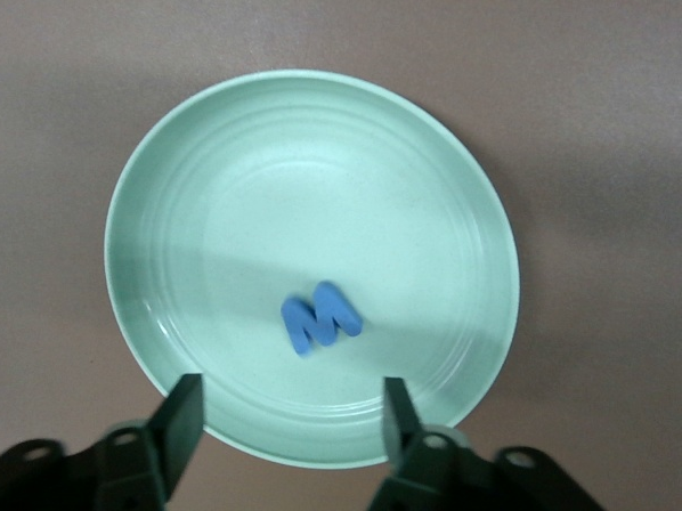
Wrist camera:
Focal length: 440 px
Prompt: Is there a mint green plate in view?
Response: yes

